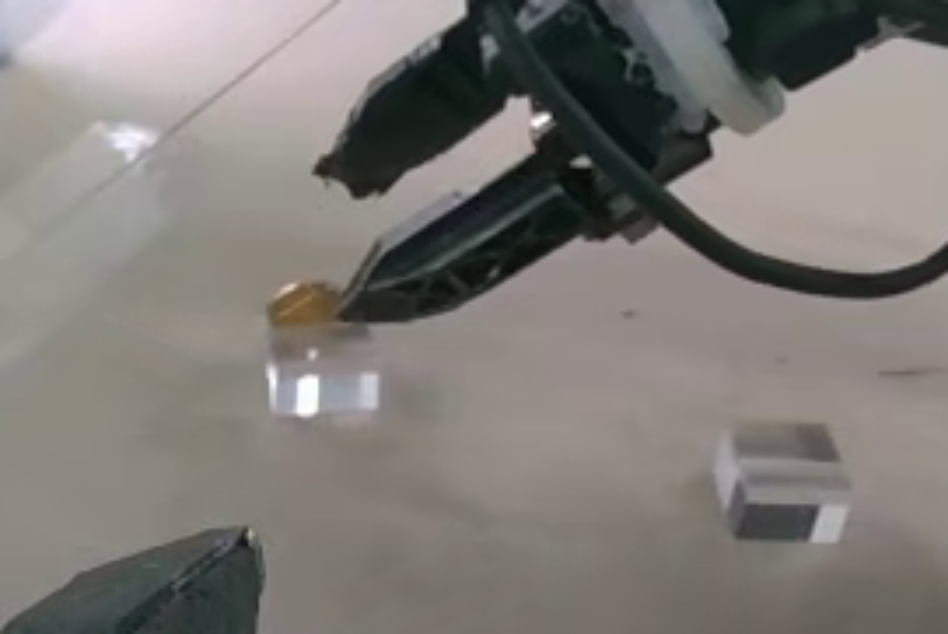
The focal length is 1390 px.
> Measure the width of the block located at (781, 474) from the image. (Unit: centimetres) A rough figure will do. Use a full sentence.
The real-world width of the block located at (781, 474) is close to 3 cm.
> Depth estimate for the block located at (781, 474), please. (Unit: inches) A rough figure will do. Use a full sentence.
The distance from the camera to the block located at (781, 474) is 14 in.
